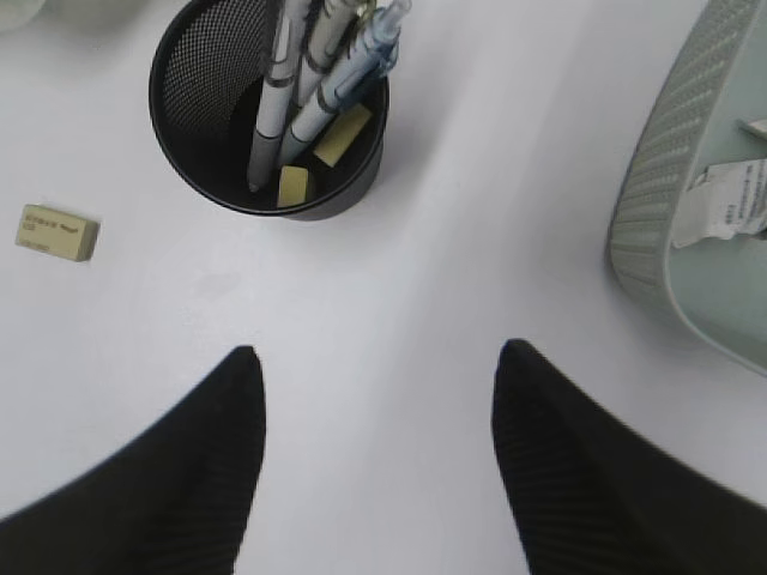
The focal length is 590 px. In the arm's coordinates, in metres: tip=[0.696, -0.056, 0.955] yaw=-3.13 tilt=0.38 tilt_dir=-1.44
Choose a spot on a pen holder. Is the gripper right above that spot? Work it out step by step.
Pen holder: pixel (270, 108)
Where the gripper would land: (391, 297)
Offset right in the picture ≈ -0.047 m
Offset up in the picture ≈ 0.083 m
Picture right, in the arm's axes = (cos(yaw), sin(yaw)) = (cos(-3.13), sin(-3.13)) = (-1.000, -0.012)
Picture up, in the arm's axes = (-sin(yaw), cos(yaw)) = (0.012, -1.000)
Move = offset right × picture right + offset up × picture up = -0.047 × (-1.000, -0.012) + 0.083 × (0.012, -1.000) = (0.048, -0.082) m
New position = tip + move = (0.696, -0.056) + (0.048, -0.082) = (0.744, -0.138) m
Length of the move = √(0.048² + (-0.082)²) = 0.095 m
Lined up (within 0.02 m)? 0.095 ≥ 0.02, so no
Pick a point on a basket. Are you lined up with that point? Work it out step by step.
Basket: pixel (671, 204)
Where the gripper would land: (391, 297)
Offset right in the picture ≈ 0.104 m
Offset up in the picture ≈ 0.043 m
Picture right, in the arm's axes = (cos(yaw), sin(yaw)) = (cos(-3.13), sin(-3.13)) = (-1.000, -0.012)
Picture up, in the arm's axes = (-sin(yaw), cos(yaw)) = (0.012, -1.000)
Move = offset right × picture right + offset up × picture up = 0.104 × (-1.000, -0.012) + 0.043 × (0.012, -1.000) = (-0.103, -0.044) m
New position = tip + move = (0.696, -0.056) + (-0.103, -0.044) = (0.593, -0.100) m
Length of the move = √((-0.103)² + (-0.044)²) = 0.112 m
Lined up (within 0.02 m)? 0.112 ≥ 0.02, so no
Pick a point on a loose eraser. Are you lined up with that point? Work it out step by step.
Loose eraser: pixel (55, 234)
Where the gripper would land: (391, 297)
Offset right in the picture ≈ -0.167 m
Offset up in the picture ≈ 0.034 m
Picture right, in the arm's axes = (cos(yaw), sin(yaw)) = (cos(-3.13), sin(-3.13)) = (-1.000, -0.012)
Picture up, in the arm's axes = (-sin(yaw), cos(yaw)) = (0.012, -1.000)
Move = offset right × picture right + offset up × picture up = -0.167 × (-1.000, -0.012) + 0.034 × (0.012, -1.000) = (0.167, -0.032) m
New position = tip + move = (0.696, -0.056) + (0.167, -0.032) = (0.863, -0.088) m
Length of the move = √(0.167² + (-0.032)²) = 0.170 m
Lined up (within 0.02 m)? 0.170 ≥ 0.02, so no
